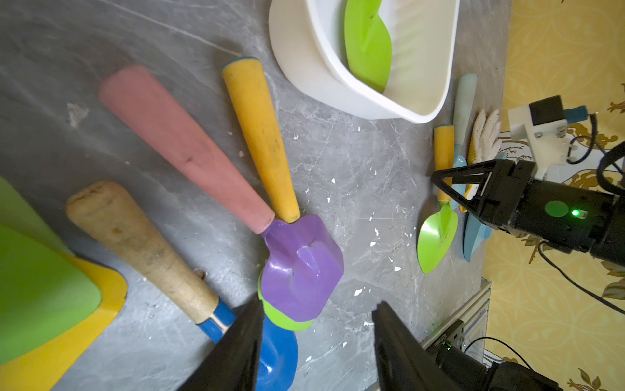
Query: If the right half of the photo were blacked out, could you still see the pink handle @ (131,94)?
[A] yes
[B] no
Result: [A]
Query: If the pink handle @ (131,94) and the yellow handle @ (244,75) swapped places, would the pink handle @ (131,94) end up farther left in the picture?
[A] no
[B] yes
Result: [A]
